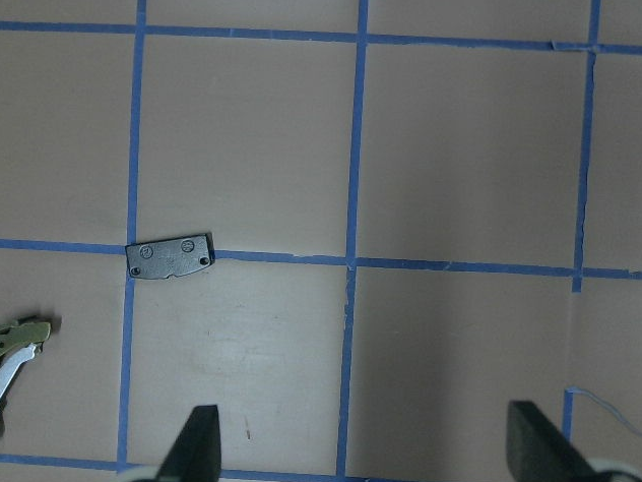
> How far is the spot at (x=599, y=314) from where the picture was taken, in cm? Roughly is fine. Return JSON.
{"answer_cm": 50}
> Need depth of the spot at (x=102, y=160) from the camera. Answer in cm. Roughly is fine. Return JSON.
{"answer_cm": 51}
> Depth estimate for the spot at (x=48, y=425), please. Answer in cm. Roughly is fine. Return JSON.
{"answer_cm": 52}
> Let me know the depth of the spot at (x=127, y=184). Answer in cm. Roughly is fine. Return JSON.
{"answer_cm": 51}
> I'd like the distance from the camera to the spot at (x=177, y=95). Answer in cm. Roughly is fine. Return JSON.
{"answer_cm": 51}
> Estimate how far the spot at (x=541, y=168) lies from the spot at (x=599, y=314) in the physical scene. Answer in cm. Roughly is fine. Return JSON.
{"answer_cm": 17}
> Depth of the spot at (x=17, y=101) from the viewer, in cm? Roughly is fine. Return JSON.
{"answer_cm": 52}
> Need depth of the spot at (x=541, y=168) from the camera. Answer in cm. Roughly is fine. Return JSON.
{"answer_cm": 50}
